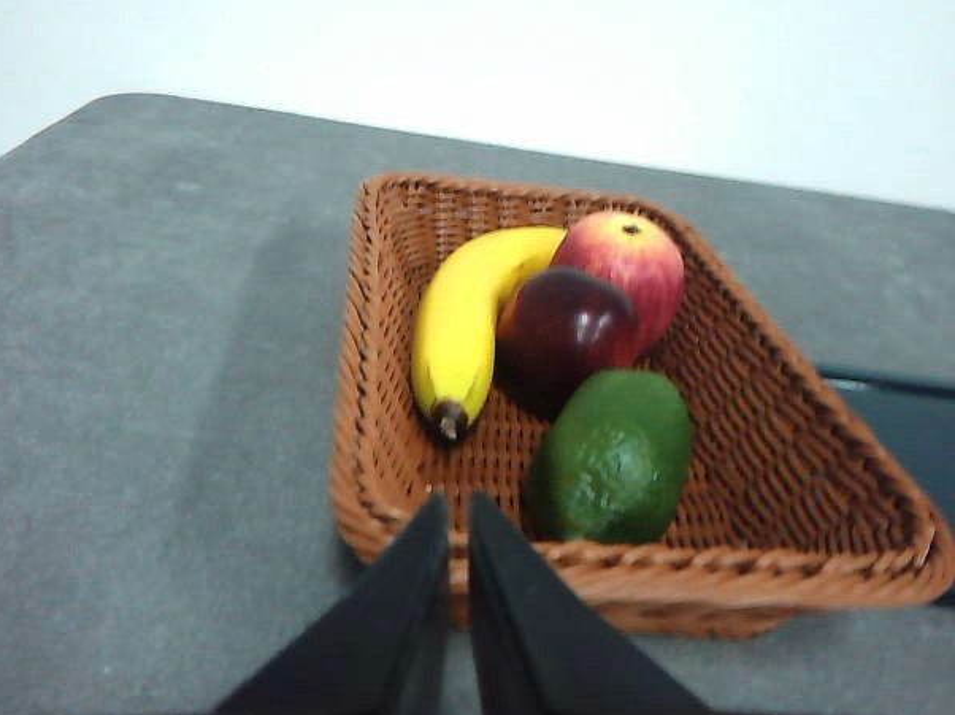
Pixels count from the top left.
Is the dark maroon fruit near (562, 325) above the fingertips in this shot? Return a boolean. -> True
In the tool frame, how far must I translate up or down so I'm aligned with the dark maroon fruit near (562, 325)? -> Down: 1.2 inches
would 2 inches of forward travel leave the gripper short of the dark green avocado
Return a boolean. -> True
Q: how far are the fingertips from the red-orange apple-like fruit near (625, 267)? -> 9.5 inches
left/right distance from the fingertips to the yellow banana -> Right: 0.2 inches
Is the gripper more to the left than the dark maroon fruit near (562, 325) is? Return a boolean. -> True
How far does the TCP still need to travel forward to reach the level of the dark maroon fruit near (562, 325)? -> 7.3 inches
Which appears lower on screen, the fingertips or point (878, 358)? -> The fingertips
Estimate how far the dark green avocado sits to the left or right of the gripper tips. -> Right: 2.0 inches
